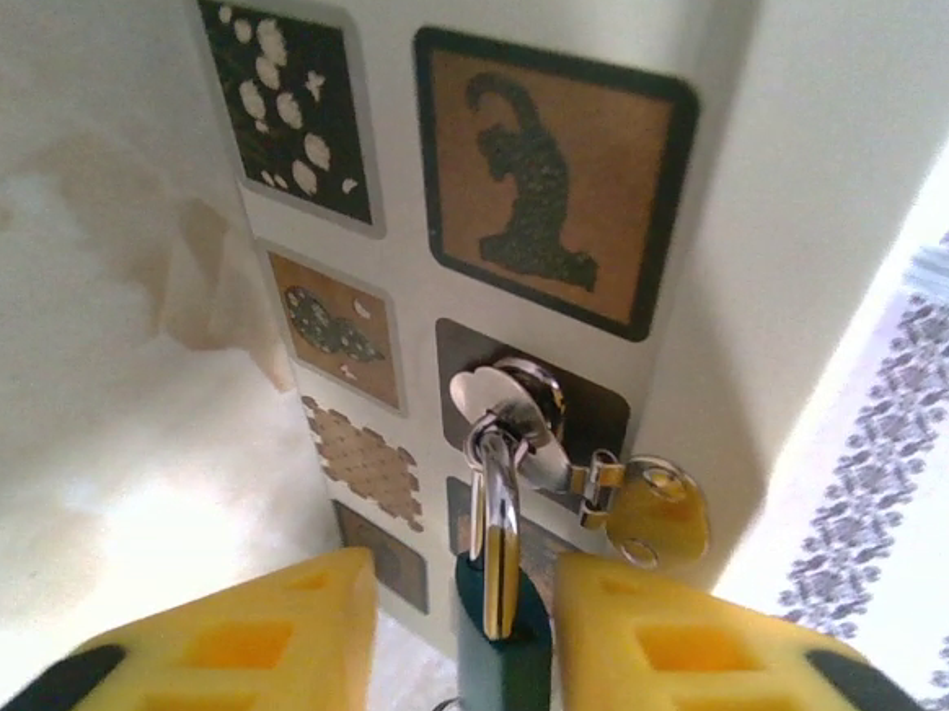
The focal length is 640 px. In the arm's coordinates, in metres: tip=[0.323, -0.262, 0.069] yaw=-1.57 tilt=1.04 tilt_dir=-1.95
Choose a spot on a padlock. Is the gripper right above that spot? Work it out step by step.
Padlock: pixel (503, 662)
Spot straight below the gripper: (464, 583)
Offset right in the image ≈ -0.007 m (measured parallel to the ground, though from here the point appears right of the landing spot)
Offset up in the image ≈ 0.001 m
Image right, in the arm's axes = (cos(yaw), sin(yaw)) = (cos(-1.57), sin(-1.57)) = (0.001, -1.000)
Image up, in the arm's axes = (-sin(yaw), cos(yaw)) = (1.000, 0.001)
Move = offset right × image right + offset up × image up = -0.007 × (0.001, -1.000) + 0.001 × (1.000, 0.001) = (0.001, 0.007) m
New position = tip + move = (0.323, -0.262) + (0.001, 0.007) = (0.324, -0.255) m
Length of the move = √(0.001² + 0.007²) = 0.007 m
Lined up (within 0.02 m)? 0.007 < 0.02, so yes
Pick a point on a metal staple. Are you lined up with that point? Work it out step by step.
Metal staple: pixel (480, 436)
Spot straight below the gripper: (464, 583)
Offset right in the image ≈ 0.010 m
Offset up in the image ≈ 0.020 m
Image right, in the arm's axes = (cos(yaw), sin(yaw)) = (cos(-1.57), sin(-1.57)) = (0.001, -1.000)
Image up, in the arm's axes = (-sin(yaw), cos(yaw)) = (1.000, 0.001)
Move = offset right × image right + offset up × image up = 0.010 × (0.001, -1.000) + 0.020 × (1.000, 0.001) = (0.020, -0.010) m
New position = tip + move = (0.323, -0.262) + (0.020, -0.010) = (0.343, -0.272) m
Length of the move = √(0.020² + (-0.010)²) = 0.022 m
Lined up (within 0.02 m)? 0.022 ≥ 0.02, so no
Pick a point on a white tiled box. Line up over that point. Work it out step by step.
White tiled box: pixel (715, 198)
Spot straight below the gripper: (464, 583)
Offset right in the image ≈ 0.020 m
Offset up in the image ≈ 0.059 m
Image right, in the arm's axes = (cos(yaw), sin(yaw)) = (cos(-1.57), sin(-1.57)) = (0.001, -1.000)
Image up, in the arm's axes = (-sin(yaw), cos(yaw)) = (1.000, 0.001)
Move = offset right × image right + offset up × image up = 0.020 × (0.001, -1.000) + 0.059 × (1.000, 0.001) = (0.059, -0.020) m
New position = tip + move = (0.323, -0.262) + (0.059, -0.020) = (0.382, -0.282) m
Length of the move = √(0.059² + (-0.020)²) = 0.062 m
Lined up before the move (within 0.02 m)? 0.062 ≥ 0.02, so no
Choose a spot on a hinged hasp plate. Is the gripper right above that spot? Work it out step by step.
Hinged hasp plate: pixel (657, 516)
Spot straight below the gripper: (464, 583)
Offset right in the image ≈ 0.015 m
Offset up in the image ≈ 0.015 m
Image right, in the arm's axes = (cos(yaw), sin(yaw)) = (cos(-1.57), sin(-1.57)) = (0.001, -1.000)
Image up, in the arm's axes = (-sin(yaw), cos(yaw)) = (1.000, 0.001)
Move = offset right × image right + offset up × image up = 0.015 × (0.001, -1.000) + 0.015 × (1.000, 0.001) = (0.015, -0.015) m
New position = tip + move = (0.323, -0.262) + (0.015, -0.015) = (0.338, -0.277) m
Length of the move = √(0.015² + (-0.015)²) = 0.021 m
Lined up (within 0.02 m)? 0.021 ≥ 0.02, so no
